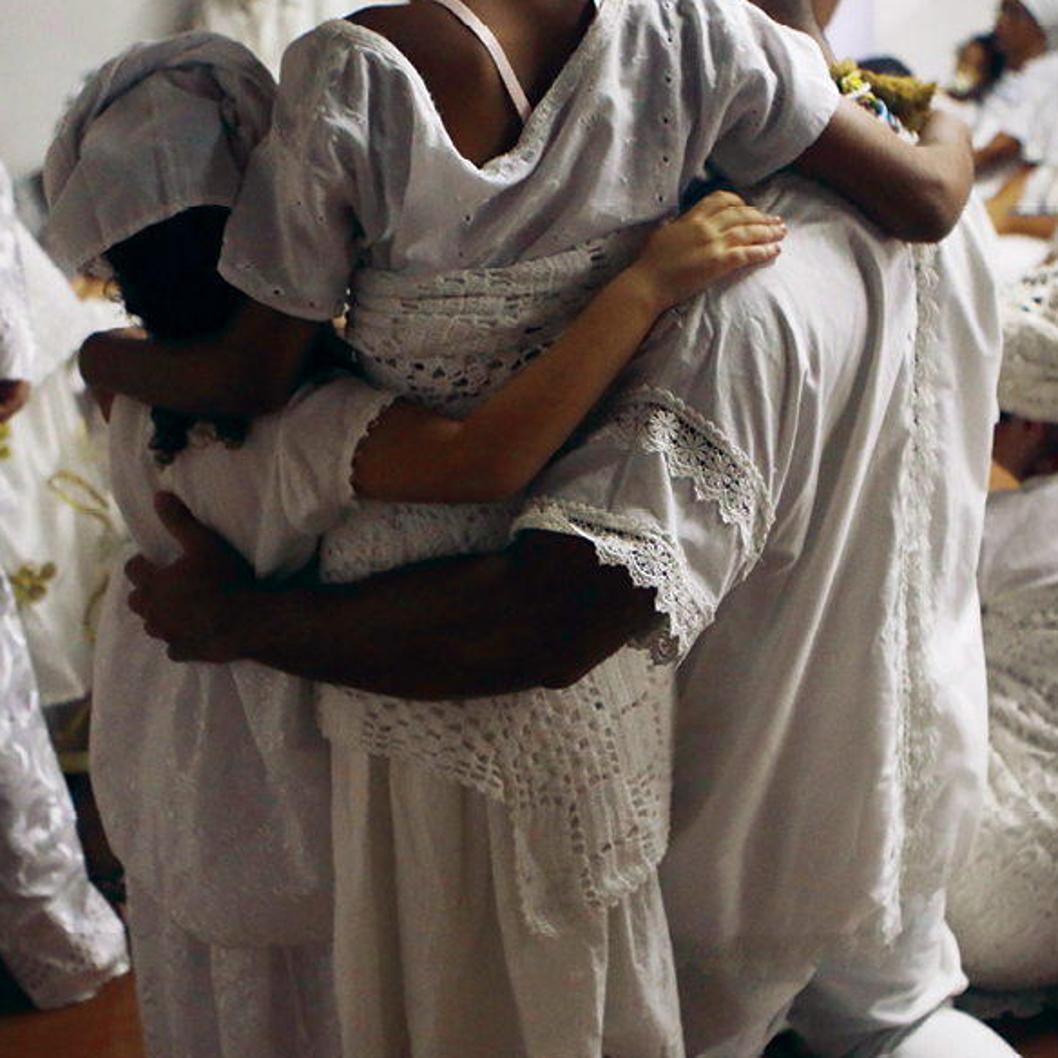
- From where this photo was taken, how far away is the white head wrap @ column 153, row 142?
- Approximately 1.262 m.
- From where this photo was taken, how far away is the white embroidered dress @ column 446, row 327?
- Approximately 1.260 m.
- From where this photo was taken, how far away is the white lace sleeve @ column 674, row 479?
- Approximately 1.266 m.
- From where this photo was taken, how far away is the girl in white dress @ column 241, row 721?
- Approximately 1.493 m.
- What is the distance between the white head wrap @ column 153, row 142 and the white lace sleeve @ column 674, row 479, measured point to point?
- roughly 0.486 m
